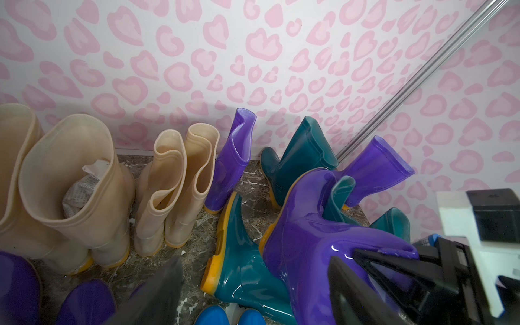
Query: Which way along the image's horizontal axis does the purple rain boot at pixel (233, 158) need to go to meet the smooth beige rubber boot at pixel (76, 143)? Reply with left or right.
Result: left
Query: Is the wide-mouthed beige boot at pixel (161, 178) currently to the right of your hand? Answer yes or no.
Result: no
